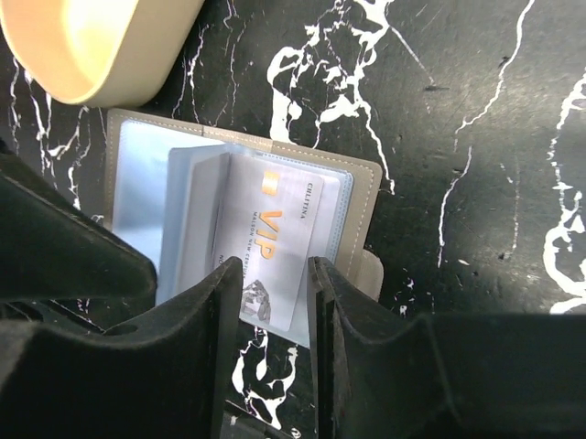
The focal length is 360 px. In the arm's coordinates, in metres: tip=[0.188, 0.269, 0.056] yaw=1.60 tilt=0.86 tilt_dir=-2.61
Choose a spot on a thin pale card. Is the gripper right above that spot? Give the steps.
Thin pale card: at (271, 198)
Going straight down, the gripper lands at: (307, 248)
Gap right in the image ~ -0.018 m
Gap up in the image ~ 0.024 m
Image right, in the arm's axes = (cos(yaw), sin(yaw)) = (cos(1.60), sin(1.60)) = (-0.029, 1.000)
Image up, in the arm's axes = (-sin(yaw), cos(yaw)) = (-1.000, -0.029)
Move = gap right * image right + gap up * image up = -0.018 * (-0.029, 1.000) + 0.024 * (-1.000, -0.029) = (-0.023, -0.019) m
Target = tip + move = (0.188, 0.269) + (-0.023, -0.019) = (0.165, 0.250) m
Distance to move = sqrt((-0.023)**2 + (-0.019)**2) = 0.030 m
Lined up (within 0.02 m)? 0.030 >= 0.02, so no
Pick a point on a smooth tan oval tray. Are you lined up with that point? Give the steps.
Smooth tan oval tray: at (94, 52)
Going straight down, the gripper lands at: (307, 248)
Gap right in the image ~ -0.148 m
Gap up in the image ~ 0.111 m
Image right, in the arm's axes = (cos(yaw), sin(yaw)) = (cos(1.60), sin(1.60)) = (-0.029, 1.000)
Image up, in the arm's axes = (-sin(yaw), cos(yaw)) = (-1.000, -0.029)
Move = gap right * image right + gap up * image up = -0.148 * (-0.029, 1.000) + 0.111 * (-1.000, -0.029) = (-0.107, -0.151) m
Target = tip + move = (0.188, 0.269) + (-0.107, -0.151) = (0.081, 0.118) m
Distance to move = sqrt((-0.107)**2 + (-0.151)**2) = 0.185 m
Lined up (within 0.02 m)? 0.185 >= 0.02, so no
